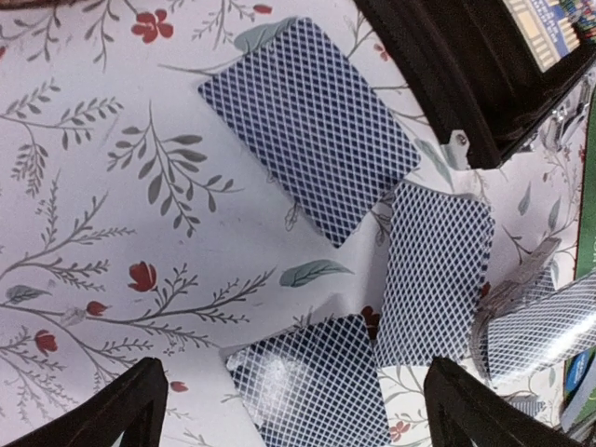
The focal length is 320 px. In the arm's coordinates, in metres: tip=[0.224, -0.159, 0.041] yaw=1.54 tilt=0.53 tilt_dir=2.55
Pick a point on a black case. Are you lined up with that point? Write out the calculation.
Black case: pixel (460, 51)
Spot straight below the gripper: (273, 343)
Offset right in the image: about 0.100 m
Offset up in the image: about 0.142 m
Image right, in the arm's axes = (cos(yaw), sin(yaw)) = (cos(1.54), sin(1.54)) = (0.031, 1.000)
Image up, in the arm's axes = (-sin(yaw), cos(yaw)) = (-1.000, 0.031)
Move = offset right * image right + offset up * image up = 0.100 * (0.031, 1.000) + 0.142 * (-1.000, 0.031) = (-0.139, 0.104) m
Target = tip + move = (0.224, -0.159) + (-0.139, 0.104) = (0.085, -0.055) m
Length of the move = sqrt((-0.139)^2 + 0.104^2) = 0.174 m
Lined up (within 0.02 m)? 0.174 >= 0.02, so no
